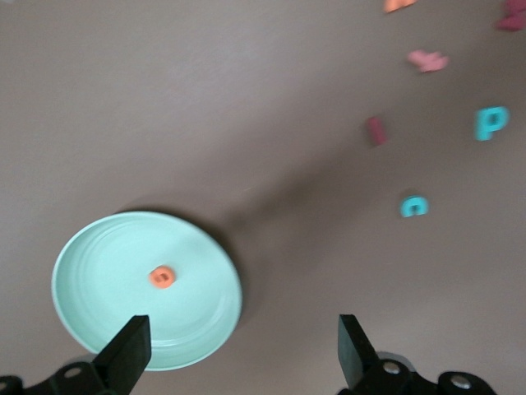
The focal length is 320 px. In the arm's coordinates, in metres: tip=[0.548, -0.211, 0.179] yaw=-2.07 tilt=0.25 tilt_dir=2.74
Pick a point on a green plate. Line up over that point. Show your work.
Green plate: pixel (101, 285)
Spot straight below the gripper: (250, 203)
Gap right in the image ≈ -0.171 m
Gap up in the image ≈ -0.090 m
Image right, in the arm's axes = (cos(yaw), sin(yaw)) = (cos(-2.07), sin(-2.07)) = (-0.479, -0.878)
Image up, in the arm's axes = (-sin(yaw), cos(yaw)) = (0.878, -0.479)
Move = gap right × image right + gap up × image up = -0.171 × (-0.479, -0.878) + (-0.090) × (0.878, -0.479) = (0.003, 0.193) m
Target = tip + move = (0.548, -0.211) + (0.003, 0.193) = (0.551, -0.018) m
Length of the move = √(0.003² + 0.193²) = 0.193 m
Lined up before the move (within 0.02 m)? 0.193 ≥ 0.02, so no
